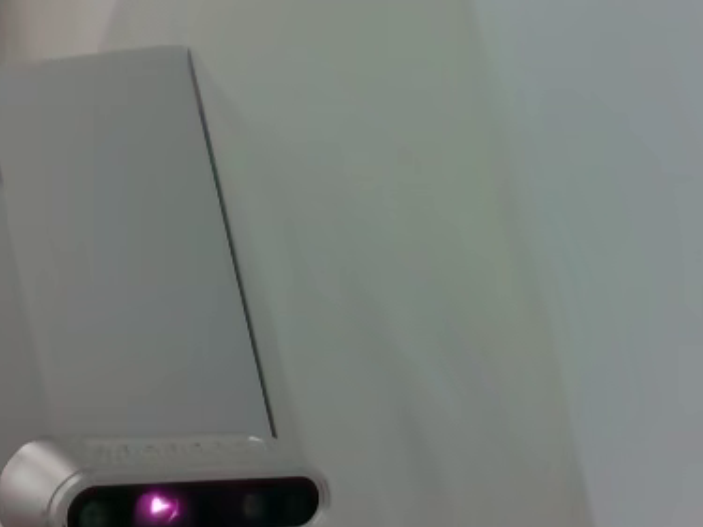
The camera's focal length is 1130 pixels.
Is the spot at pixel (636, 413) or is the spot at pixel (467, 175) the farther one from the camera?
The spot at pixel (467, 175)
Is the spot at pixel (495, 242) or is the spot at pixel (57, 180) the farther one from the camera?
The spot at pixel (57, 180)
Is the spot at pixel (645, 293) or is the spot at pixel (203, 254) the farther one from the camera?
The spot at pixel (203, 254)
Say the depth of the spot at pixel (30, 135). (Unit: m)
1.98 m
